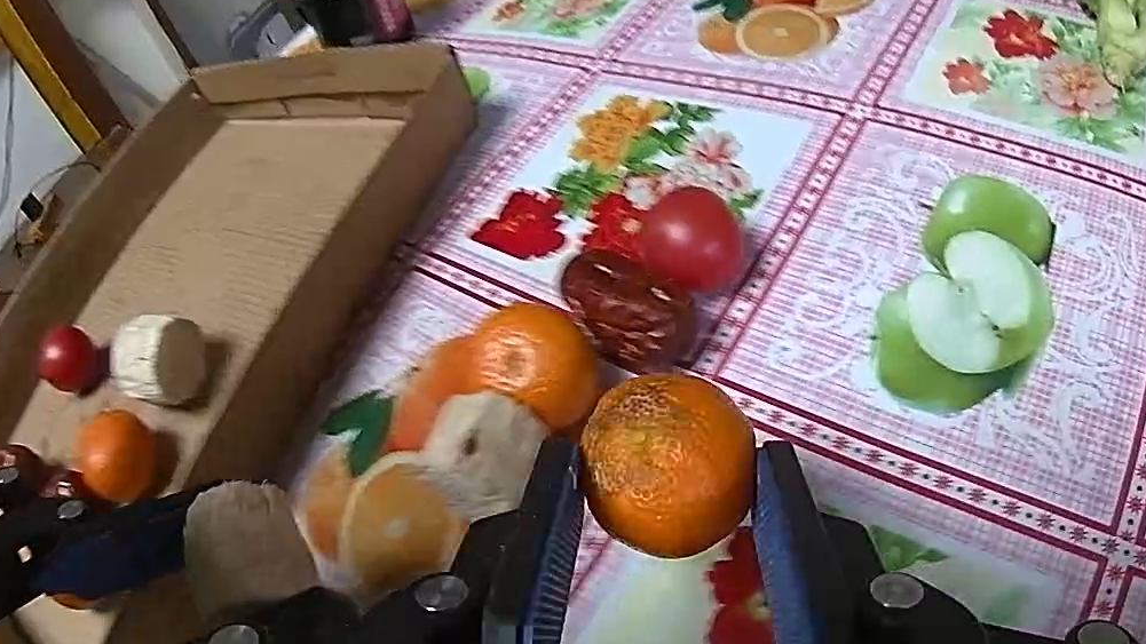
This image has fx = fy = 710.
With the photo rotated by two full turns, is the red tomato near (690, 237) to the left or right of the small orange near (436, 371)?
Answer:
right
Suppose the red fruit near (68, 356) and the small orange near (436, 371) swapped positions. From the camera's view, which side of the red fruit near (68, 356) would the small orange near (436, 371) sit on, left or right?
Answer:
left
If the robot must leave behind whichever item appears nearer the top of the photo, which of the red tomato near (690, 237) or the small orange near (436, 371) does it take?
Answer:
the small orange
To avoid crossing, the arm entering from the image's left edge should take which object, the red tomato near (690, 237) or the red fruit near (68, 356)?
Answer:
the red fruit
